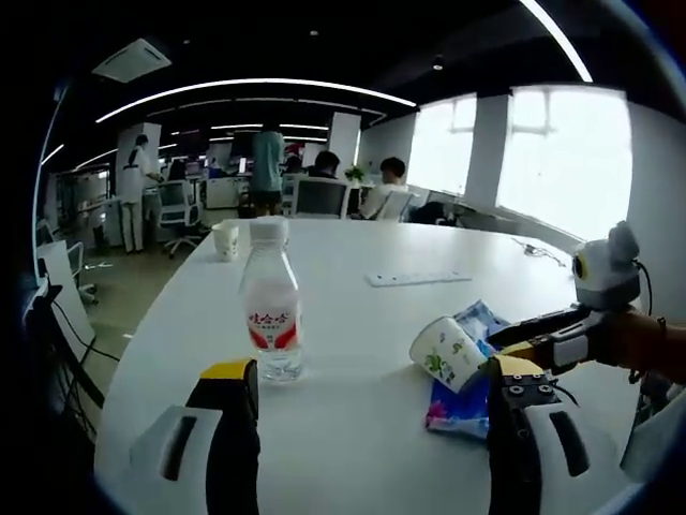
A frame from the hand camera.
> Estimate the distance between the camera and point x=371, y=129. Report lengths in metres.
5.61 m
> What's the straight distance from point x=371, y=129 over to point x=388, y=181 in metres?
4.76 m
> What's the z-distance of point x=310, y=361 from the camera in metres?
0.26 m
> Which is nearer to us in this shot, point x=398, y=76 or point x=473, y=382?
point x=473, y=382
